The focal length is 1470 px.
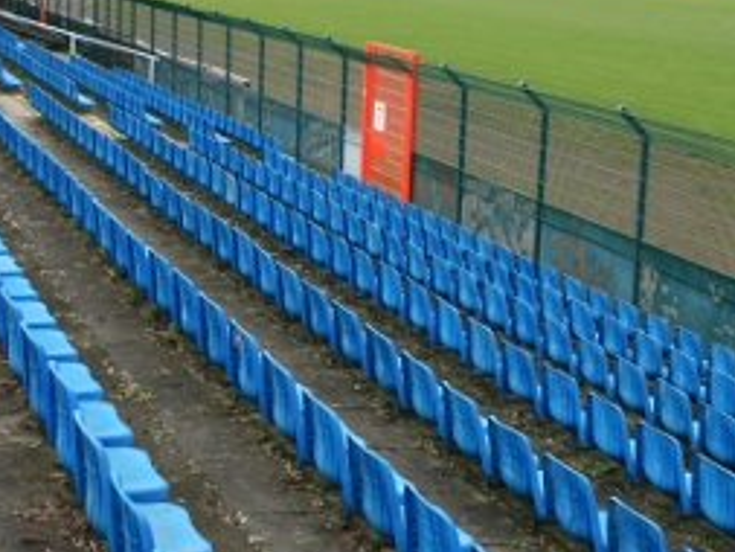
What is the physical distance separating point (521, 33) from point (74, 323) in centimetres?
3325

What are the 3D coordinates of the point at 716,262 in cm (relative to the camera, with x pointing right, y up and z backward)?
(282, 11, -1189)

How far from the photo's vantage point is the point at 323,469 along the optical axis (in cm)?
795

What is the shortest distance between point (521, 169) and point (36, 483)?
7967 millimetres

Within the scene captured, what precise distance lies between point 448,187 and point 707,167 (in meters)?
3.99

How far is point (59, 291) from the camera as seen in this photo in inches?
467

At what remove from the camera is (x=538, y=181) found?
1388cm

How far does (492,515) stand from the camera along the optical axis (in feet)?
26.9

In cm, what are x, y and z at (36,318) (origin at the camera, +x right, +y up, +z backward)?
(-195, -25, -864)

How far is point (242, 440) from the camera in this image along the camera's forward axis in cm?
882

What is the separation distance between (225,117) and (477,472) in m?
12.7

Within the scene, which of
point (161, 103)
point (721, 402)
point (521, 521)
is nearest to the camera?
point (521, 521)

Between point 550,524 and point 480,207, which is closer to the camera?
point 550,524

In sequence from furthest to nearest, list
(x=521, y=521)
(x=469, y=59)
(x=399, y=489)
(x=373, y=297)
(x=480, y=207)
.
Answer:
(x=469, y=59), (x=480, y=207), (x=373, y=297), (x=521, y=521), (x=399, y=489)

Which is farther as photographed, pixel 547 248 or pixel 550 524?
pixel 547 248

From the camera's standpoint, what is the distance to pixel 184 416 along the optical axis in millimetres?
9137

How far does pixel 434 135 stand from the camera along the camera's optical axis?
1627cm

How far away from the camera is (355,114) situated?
19216 millimetres

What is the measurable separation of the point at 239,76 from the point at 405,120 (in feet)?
26.0

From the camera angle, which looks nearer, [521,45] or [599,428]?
[599,428]

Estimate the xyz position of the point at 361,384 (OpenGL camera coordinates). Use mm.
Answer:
(-41, -769, -10382)

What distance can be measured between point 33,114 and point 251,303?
10645mm

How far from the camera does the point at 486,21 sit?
153ft
